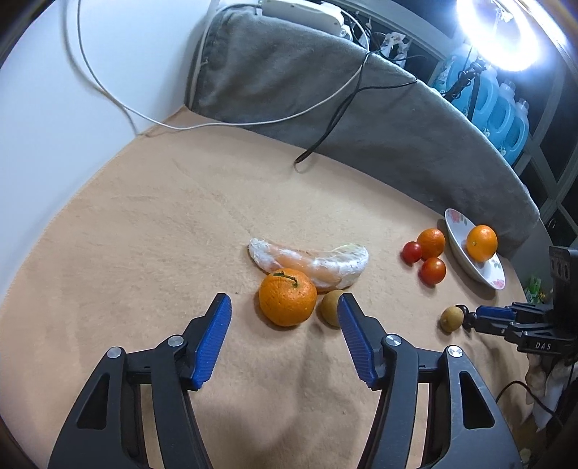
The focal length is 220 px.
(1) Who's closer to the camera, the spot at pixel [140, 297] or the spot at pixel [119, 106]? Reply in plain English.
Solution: Weighing the spot at pixel [140, 297] against the spot at pixel [119, 106] for camera distance, the nearer is the spot at pixel [140, 297].
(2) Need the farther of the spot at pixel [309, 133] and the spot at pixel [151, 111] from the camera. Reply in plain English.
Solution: Checking the spot at pixel [309, 133] against the spot at pixel [151, 111], the farther from the camera turns out to be the spot at pixel [309, 133].
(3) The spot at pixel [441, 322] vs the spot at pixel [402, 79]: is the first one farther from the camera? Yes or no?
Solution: no
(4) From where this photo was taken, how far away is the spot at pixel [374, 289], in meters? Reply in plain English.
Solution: The distance from the camera to the spot at pixel [374, 289] comes out to 0.185 meters.
